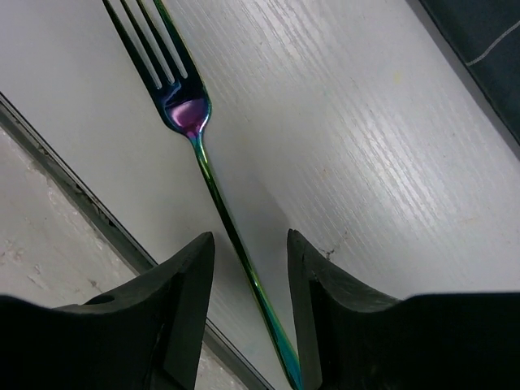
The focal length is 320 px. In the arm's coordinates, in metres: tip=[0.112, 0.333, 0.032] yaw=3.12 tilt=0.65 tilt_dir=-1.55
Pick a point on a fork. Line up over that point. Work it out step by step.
Fork: at (188, 114)
Where the gripper would land: (252, 229)
Gap right in the picture ≈ -0.027 m
Gap up in the picture ≈ 0.056 m
Picture right, in the arm's axes = (cos(yaw), sin(yaw)) = (cos(3.12), sin(3.12)) = (-1.000, 0.022)
Picture up, in the arm's axes = (-sin(yaw), cos(yaw)) = (-0.022, -1.000)
Move = gap right · picture right + gap up · picture up = -0.027 · (-1.000, 0.022) + 0.056 · (-0.022, -1.000) = (0.026, -0.057) m
Goal = tip + move = (0.112, 0.333) + (0.026, -0.057) = (0.138, 0.276) m
Distance to move = √(0.026² + (-0.057)²) = 0.063 m
Already lined up (within 0.02 m)? 0.063 ≥ 0.02, so no
